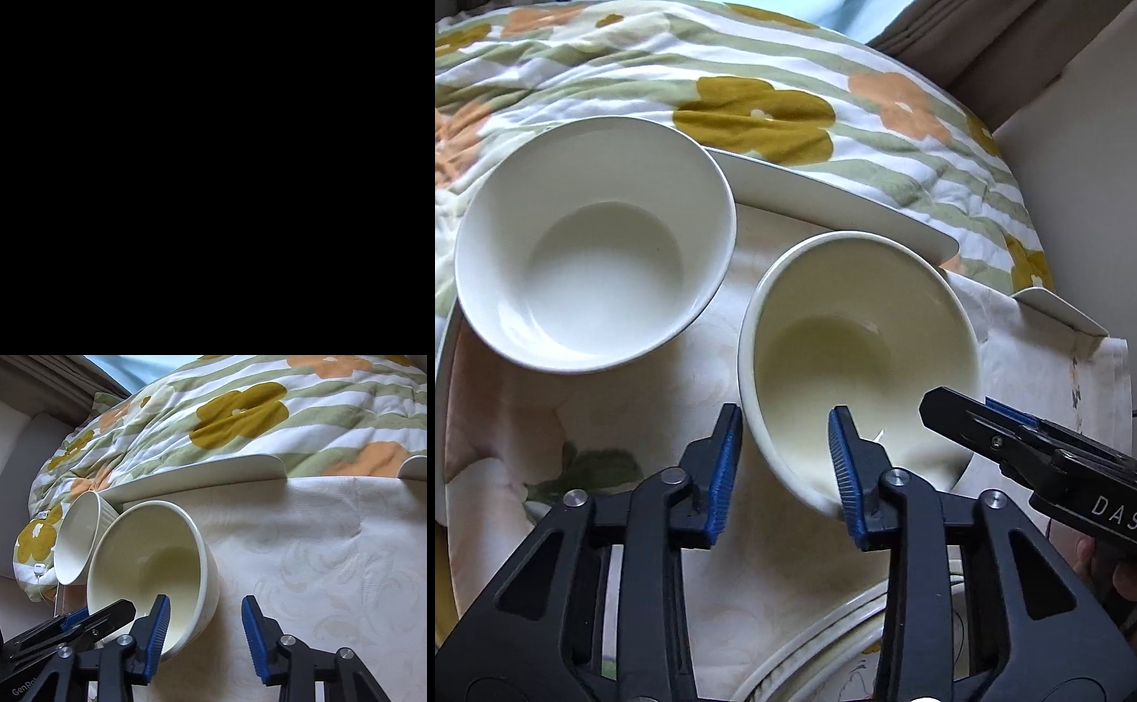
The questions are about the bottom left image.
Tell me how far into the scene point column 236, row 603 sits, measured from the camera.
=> 0.149 metres
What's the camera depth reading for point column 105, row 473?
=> 0.687 metres
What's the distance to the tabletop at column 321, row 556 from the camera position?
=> 0.134 metres
